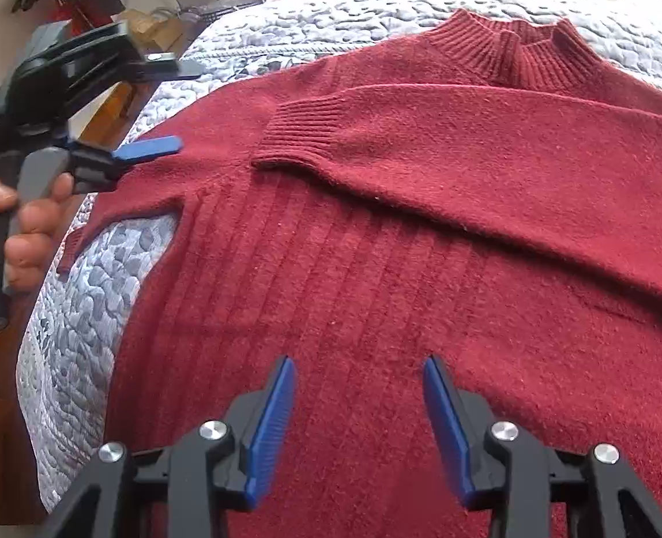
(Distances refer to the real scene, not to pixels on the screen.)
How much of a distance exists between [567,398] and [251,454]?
167mm

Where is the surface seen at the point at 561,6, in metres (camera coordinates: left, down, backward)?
(-0.226, -0.272, -0.226)

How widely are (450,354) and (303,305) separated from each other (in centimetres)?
9.7

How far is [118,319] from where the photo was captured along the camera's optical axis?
0.261m

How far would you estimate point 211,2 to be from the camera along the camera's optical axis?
5.439ft

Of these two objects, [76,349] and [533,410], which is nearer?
[533,410]

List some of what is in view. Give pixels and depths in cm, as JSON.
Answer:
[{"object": "quilted bedspread", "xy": [87, 293], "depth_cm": 27.8}, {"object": "red sweater", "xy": [415, 258], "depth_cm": 21.8}]

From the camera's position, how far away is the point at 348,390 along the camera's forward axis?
7.72 inches

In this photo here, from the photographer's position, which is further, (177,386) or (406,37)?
(406,37)

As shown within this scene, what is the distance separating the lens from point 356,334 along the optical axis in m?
0.208

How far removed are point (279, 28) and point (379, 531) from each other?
50.6 cm

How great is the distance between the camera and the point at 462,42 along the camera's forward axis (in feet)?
0.849

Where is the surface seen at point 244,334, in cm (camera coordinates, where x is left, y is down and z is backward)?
(5.8, 4.3, -22.9)

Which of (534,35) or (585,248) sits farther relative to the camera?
(534,35)

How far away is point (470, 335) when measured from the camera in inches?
7.35

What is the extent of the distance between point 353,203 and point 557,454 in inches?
8.37

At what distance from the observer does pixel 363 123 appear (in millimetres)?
268

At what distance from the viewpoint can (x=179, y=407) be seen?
0.224 metres
